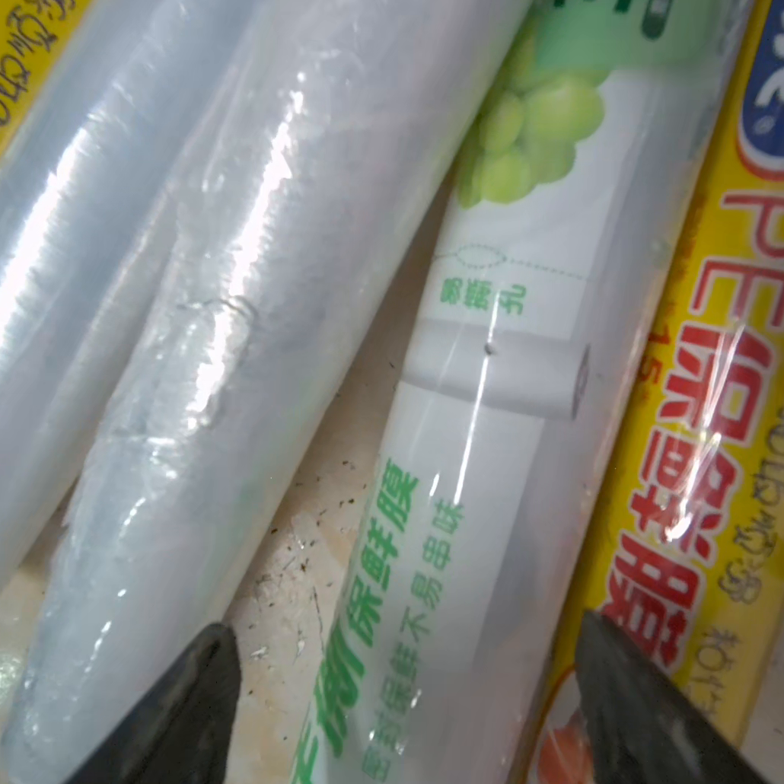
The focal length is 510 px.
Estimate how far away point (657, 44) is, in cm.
9.2
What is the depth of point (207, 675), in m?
0.080
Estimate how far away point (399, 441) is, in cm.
11.3
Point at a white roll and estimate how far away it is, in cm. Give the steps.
Location: (481, 433)
Edges: (410, 337), (624, 404)
Size in pixels = √((624 − 410)² + (404 − 337)²) = 224 px
True size ≈ 4.6 cm
Distance from the camera = focal length × true size / size in pixels = 510 × 4.6 / 224 = 10.5 cm
